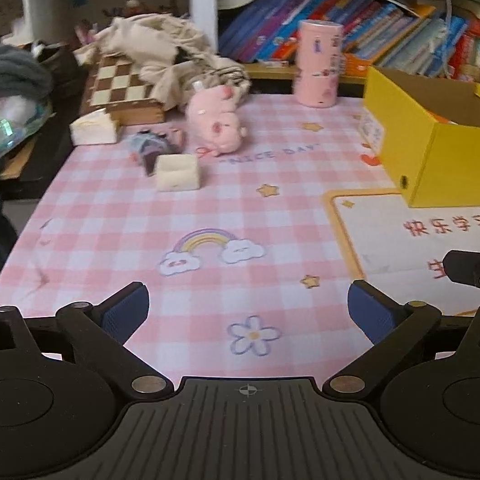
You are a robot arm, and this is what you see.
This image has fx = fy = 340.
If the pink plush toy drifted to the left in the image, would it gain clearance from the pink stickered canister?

yes

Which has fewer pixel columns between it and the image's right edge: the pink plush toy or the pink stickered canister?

the pink stickered canister

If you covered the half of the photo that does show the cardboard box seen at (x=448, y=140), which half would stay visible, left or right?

left

